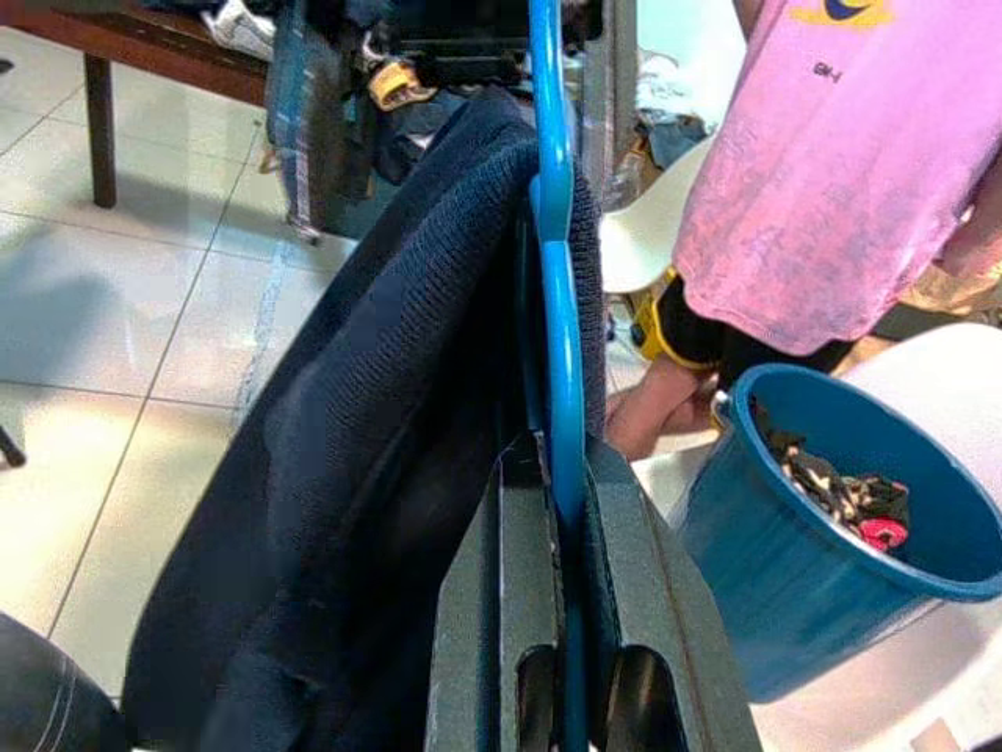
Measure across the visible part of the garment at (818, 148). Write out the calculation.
Physical size ≈ 27.6 cm
Endpoints: (728, 114), (966, 206)
Size in pixels = √((966 - 728)² + (206 - 114)²) = 255 px
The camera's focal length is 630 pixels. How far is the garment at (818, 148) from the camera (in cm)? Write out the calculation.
Distance = focal length × physical size / size in pixels = 630 × 27.6 / 255 = 68.2 cm
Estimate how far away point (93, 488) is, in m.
1.184
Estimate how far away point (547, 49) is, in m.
0.087
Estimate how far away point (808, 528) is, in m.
0.527
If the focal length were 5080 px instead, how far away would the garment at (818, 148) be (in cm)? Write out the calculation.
Distance = focal length × physical size / size in pixels = 5080 × 27.6 / 255 = 549.8 cm
